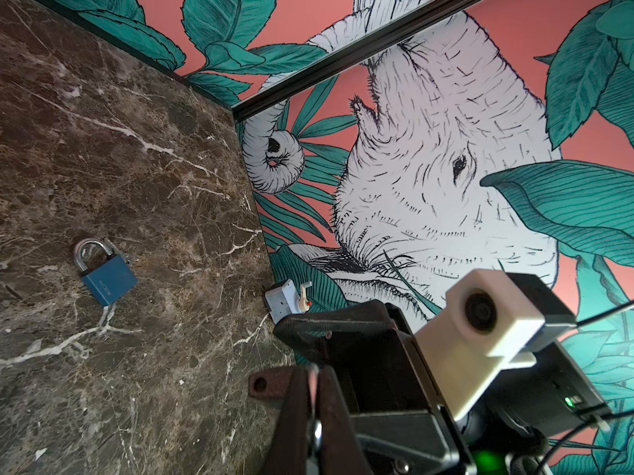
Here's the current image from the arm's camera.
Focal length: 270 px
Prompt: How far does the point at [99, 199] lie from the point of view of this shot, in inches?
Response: ~12.7 inches

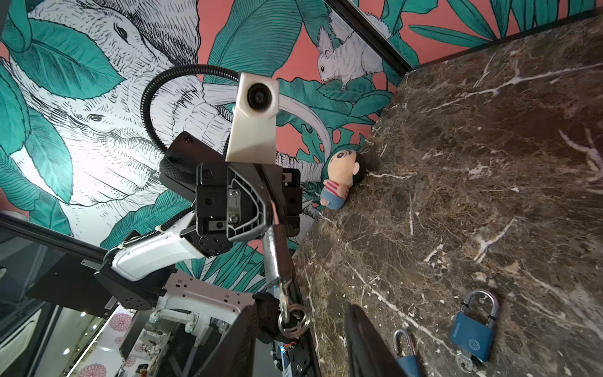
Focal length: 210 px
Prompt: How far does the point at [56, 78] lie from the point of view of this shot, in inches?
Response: ~21.6 inches

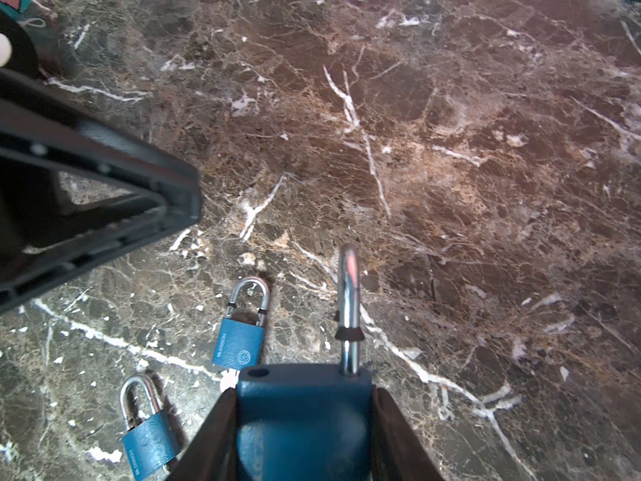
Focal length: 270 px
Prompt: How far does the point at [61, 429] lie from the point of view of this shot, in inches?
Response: ~8.5 inches

